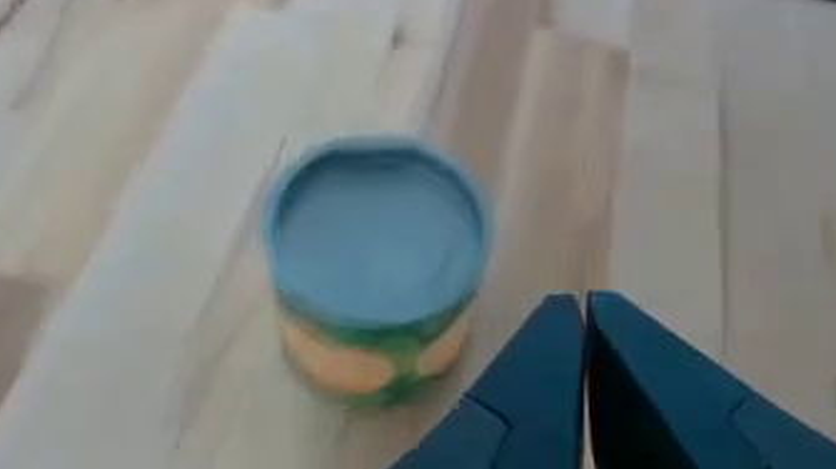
Would the small can at [380, 233] make it through a 13 cm-wide passage? (Y/N)
Answer:
Y.
